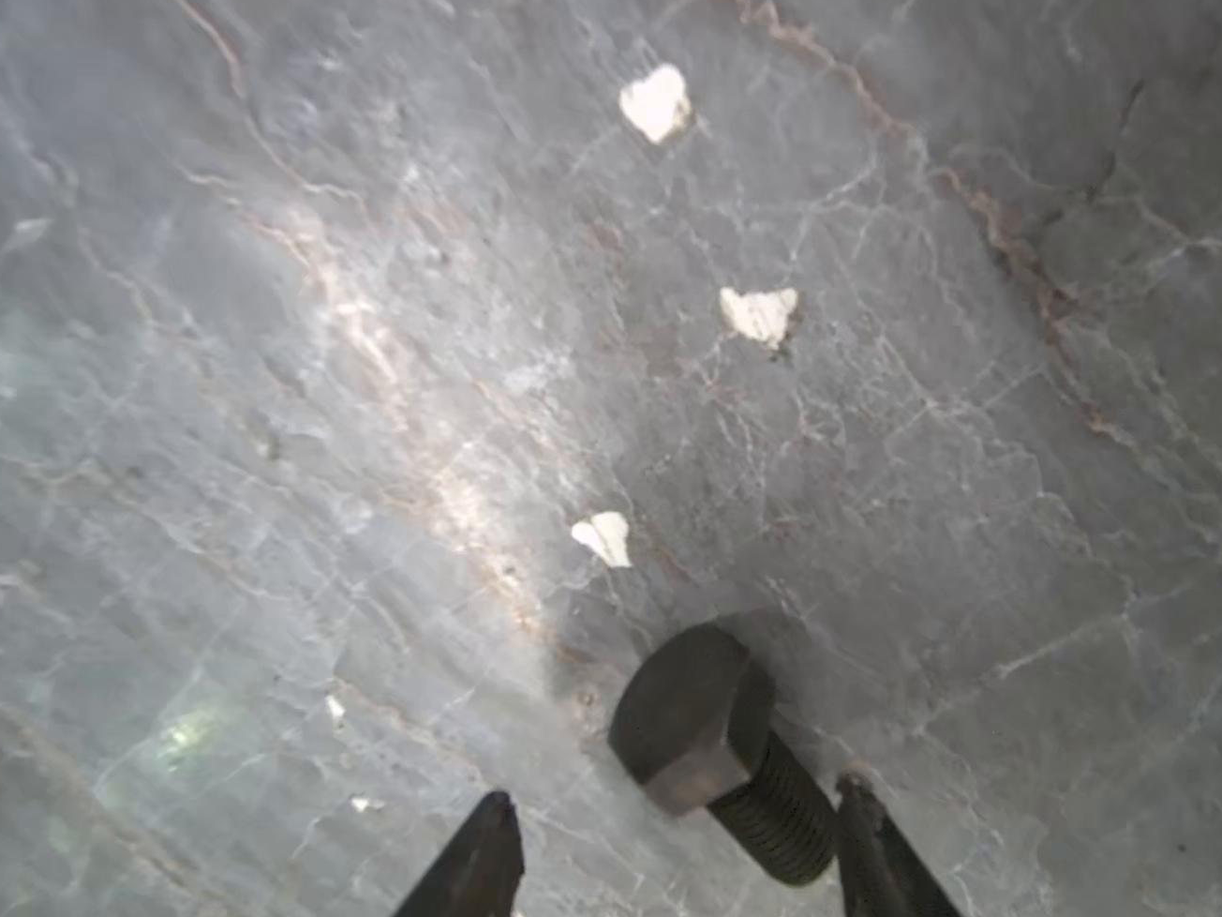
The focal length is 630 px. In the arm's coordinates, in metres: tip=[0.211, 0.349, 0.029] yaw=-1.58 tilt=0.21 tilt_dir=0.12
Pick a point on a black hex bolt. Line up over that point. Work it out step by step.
Black hex bolt: pixel (735, 775)
Spot straight below the gripper: (691, 834)
Gap right in the image ~ 0.006 m
Gap up in the image ~ 0.012 m
Image right, in the arm's axes = (cos(yaw), sin(yaw)) = (cos(-1.58), sin(-1.58)) = (-0.009, -1.000)
Image up, in the arm's axes = (-sin(yaw), cos(yaw)) = (1.000, -0.009)
Move = gap right * image right + gap up * image up = 0.006 * (-0.009, -1.000) + 0.012 * (1.000, -0.009) = (0.012, -0.006) m
Target = tip + move = (0.211, 0.349) + (0.012, -0.006) = (0.223, 0.343) m
Length of the move = sqrt(0.012**2 + (-0.006)**2) = 0.013 m
Lined up already (within 0.02 m)? 0.013 < 0.02, so yes
